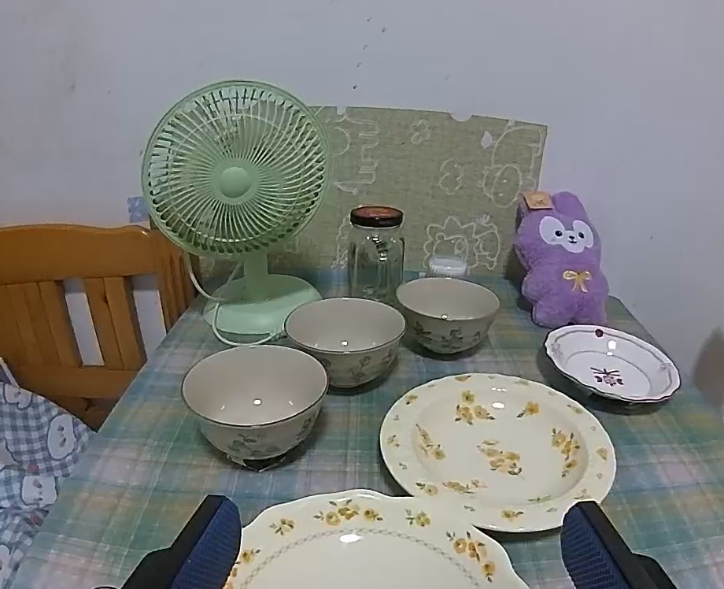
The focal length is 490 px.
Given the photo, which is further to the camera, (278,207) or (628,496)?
(278,207)

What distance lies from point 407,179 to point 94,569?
2.165 ft

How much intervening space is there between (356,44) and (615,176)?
46.5 cm

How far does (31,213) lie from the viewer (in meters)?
0.765

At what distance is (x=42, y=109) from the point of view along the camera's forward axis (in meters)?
0.688

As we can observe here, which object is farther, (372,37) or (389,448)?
(372,37)

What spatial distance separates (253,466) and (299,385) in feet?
0.275

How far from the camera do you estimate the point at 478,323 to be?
0.524 metres

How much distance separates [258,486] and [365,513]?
108 mm

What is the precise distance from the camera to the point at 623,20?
60.8 centimetres

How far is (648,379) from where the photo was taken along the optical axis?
1.703 feet

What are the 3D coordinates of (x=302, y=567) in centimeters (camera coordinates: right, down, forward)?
(-4.3, 18.1, 28.7)

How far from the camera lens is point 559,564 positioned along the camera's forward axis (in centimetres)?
29.5

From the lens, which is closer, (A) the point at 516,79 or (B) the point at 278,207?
(B) the point at 278,207

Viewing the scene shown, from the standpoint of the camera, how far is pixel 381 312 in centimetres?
54.0

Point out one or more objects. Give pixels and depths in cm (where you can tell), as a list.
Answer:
- purple plush rabbit (564, 270): 65.0 cm
- round yellow-flowered plate (496, 440): 42.2 cm
- green desk fan (236, 199): 51.3 cm
- glass jar (377, 250)
- purple motif (610, 378)
- wooden chair (25, 301): 80.3 cm

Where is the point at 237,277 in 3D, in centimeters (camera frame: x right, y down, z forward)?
(-21.1, -3.2, 80.5)

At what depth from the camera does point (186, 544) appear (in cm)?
8.7
